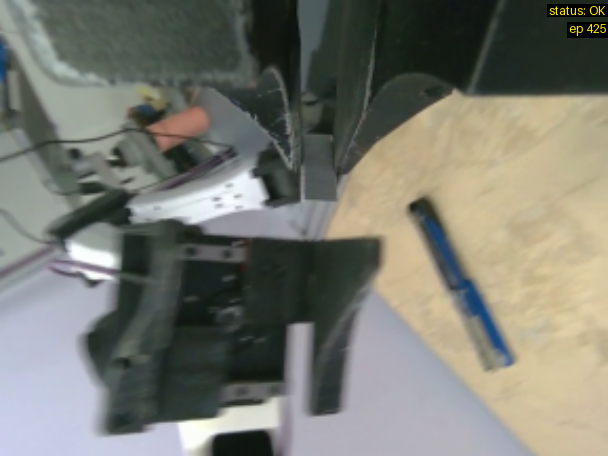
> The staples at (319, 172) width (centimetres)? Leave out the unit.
1.1
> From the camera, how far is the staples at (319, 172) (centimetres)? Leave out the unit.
13.7
